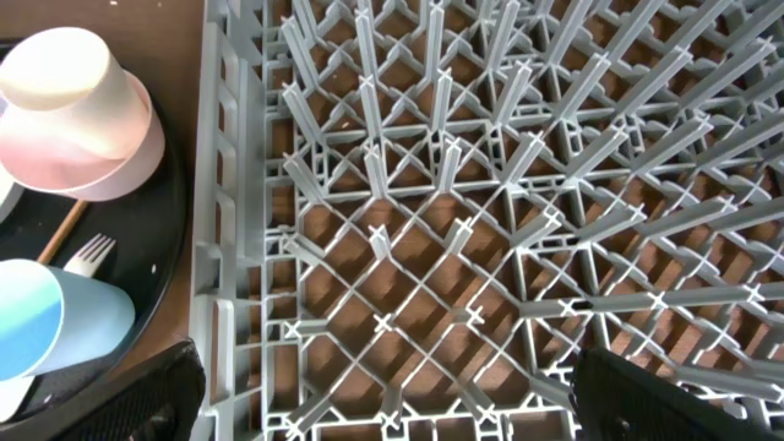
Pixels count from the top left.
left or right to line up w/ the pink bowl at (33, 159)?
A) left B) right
A)
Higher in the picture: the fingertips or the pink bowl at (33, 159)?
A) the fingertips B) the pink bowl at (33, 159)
B)
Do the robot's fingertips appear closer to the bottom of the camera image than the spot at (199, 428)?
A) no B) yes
A)
